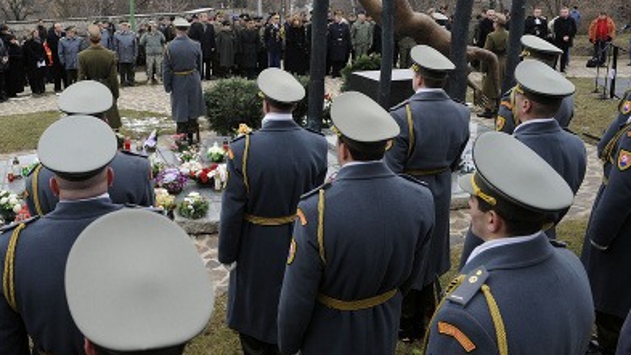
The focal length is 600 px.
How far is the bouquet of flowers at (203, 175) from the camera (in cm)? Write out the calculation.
Edges: (188, 174), (218, 165)
True size ≈ 38.4 cm
Apparent size = √((218 − 188)² + (174 − 165)²) = 31 px
Depth = focal length × true size / apparent size = 600 × 38.4 / 31 = 743.2 cm
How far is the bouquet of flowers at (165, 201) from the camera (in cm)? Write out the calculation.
Edges: (165, 189), (165, 212)
True size ≈ 25.7 cm
Apparent size = 212 − 189 = 23 px
Depth = focal length × true size / apparent size = 600 × 25.7 / 23 = 670.4 cm
